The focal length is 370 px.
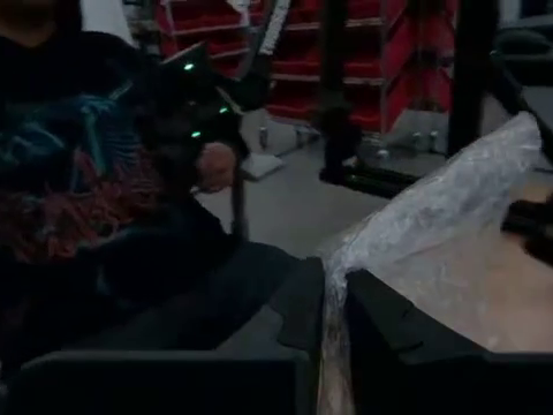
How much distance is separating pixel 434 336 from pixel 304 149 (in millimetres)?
3389

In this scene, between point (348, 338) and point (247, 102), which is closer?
point (348, 338)

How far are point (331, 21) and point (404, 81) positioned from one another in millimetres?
2201

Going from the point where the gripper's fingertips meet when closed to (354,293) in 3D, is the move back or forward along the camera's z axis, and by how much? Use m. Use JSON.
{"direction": "back", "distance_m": 0.030}

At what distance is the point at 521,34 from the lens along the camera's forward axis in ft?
2.405

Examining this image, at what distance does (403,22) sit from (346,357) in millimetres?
2817

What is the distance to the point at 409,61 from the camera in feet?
8.590

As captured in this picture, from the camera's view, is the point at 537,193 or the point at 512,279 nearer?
the point at 512,279

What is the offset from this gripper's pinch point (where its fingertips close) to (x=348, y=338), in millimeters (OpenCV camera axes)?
(1, 10, -27)

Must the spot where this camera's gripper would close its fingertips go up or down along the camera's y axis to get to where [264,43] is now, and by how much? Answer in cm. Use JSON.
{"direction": "up", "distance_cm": 29.7}

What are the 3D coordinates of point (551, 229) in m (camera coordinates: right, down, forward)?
(0.195, 0.016, 0.256)

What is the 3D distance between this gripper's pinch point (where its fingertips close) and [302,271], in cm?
1.9

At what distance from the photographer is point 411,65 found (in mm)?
2638

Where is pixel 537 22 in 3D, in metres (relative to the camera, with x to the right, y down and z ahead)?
(0.579, -0.411, 0.801)

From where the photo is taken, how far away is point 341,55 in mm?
704

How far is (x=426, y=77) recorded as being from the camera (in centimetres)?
276.3

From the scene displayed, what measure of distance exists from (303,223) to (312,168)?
0.855 metres

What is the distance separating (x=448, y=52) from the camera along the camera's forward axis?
2725 mm

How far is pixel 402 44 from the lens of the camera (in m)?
2.512

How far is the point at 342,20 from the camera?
2.224ft

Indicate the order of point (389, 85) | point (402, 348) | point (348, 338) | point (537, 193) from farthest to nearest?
point (389, 85) → point (537, 193) → point (348, 338) → point (402, 348)

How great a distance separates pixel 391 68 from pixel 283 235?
1.364m

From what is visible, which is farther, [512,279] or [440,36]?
[440,36]

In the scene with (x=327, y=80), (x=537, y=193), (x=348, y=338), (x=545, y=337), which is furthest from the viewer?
(x=327, y=80)

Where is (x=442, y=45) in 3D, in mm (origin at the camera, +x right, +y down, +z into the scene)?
(1217, -1183, 2679)

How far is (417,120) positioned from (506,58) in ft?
7.499

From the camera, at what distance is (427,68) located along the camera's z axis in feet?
8.945
